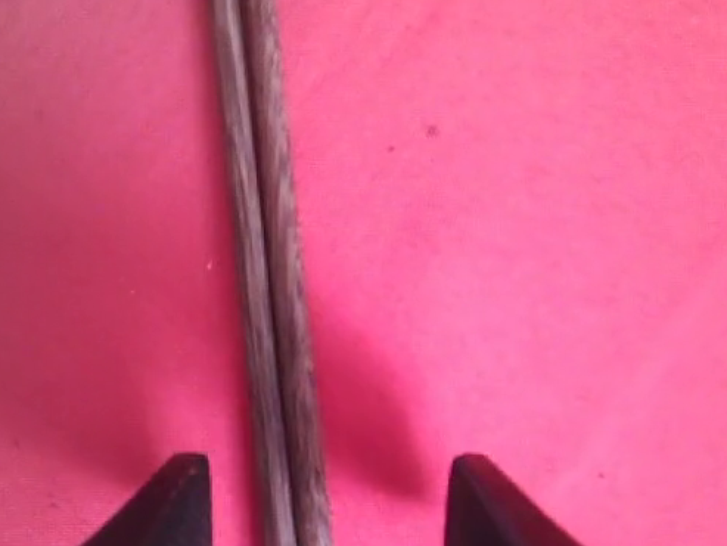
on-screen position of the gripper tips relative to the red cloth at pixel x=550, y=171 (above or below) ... below
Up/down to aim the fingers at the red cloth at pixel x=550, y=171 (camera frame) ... up
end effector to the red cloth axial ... 0.030 m
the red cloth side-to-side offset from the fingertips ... 0.041 m to the right
